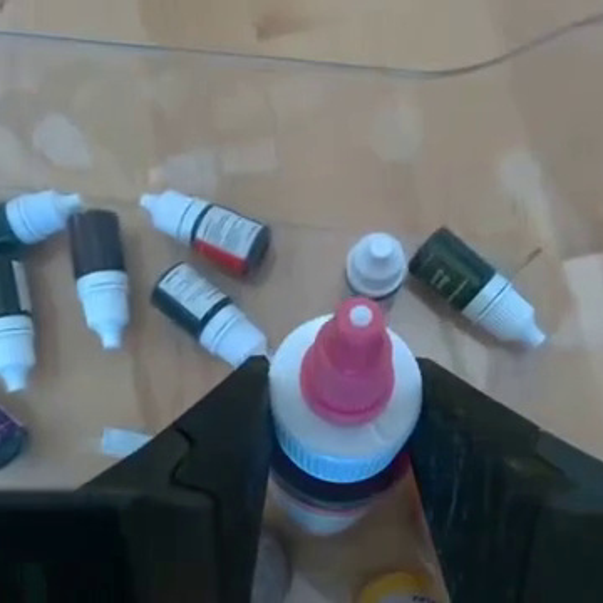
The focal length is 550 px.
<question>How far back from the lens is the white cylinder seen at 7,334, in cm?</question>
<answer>18.2</answer>
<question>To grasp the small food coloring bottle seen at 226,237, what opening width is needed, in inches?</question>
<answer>0.7</answer>
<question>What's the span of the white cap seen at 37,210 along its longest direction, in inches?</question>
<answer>1.0</answer>
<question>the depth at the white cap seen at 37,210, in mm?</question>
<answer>192</answer>
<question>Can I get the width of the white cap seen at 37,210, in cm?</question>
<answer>1.5</answer>
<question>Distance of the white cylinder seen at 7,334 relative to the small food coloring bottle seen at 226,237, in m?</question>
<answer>0.081</answer>
